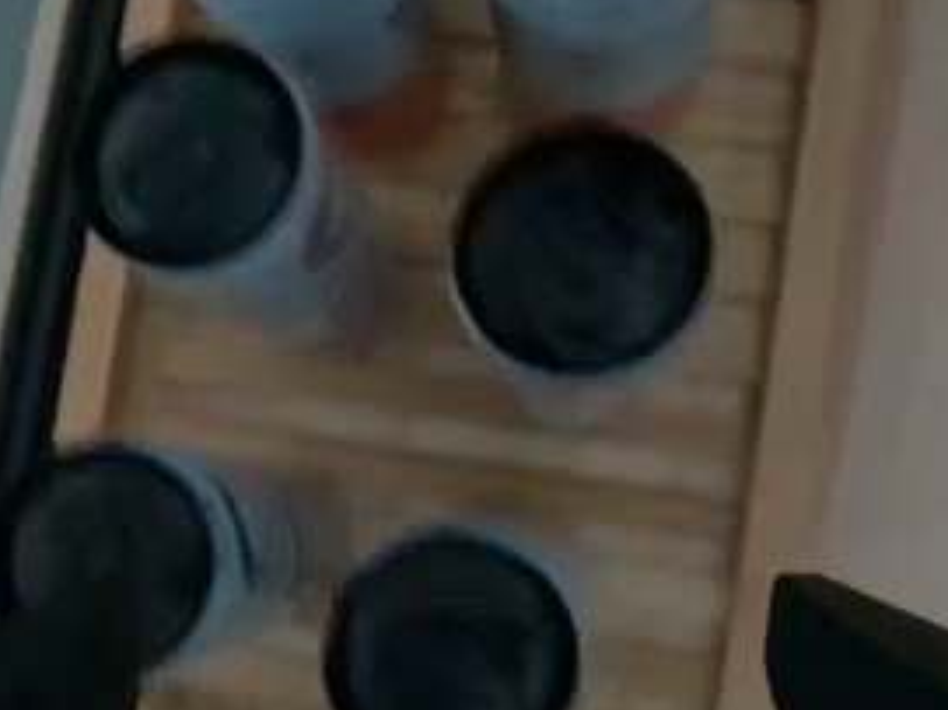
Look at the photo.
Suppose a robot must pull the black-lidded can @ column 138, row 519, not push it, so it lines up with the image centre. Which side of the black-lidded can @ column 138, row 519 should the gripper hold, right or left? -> right
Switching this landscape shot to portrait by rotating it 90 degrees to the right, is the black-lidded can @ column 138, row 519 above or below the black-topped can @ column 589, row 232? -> above
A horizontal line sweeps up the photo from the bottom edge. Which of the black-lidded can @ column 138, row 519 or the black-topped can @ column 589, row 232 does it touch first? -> the black-lidded can
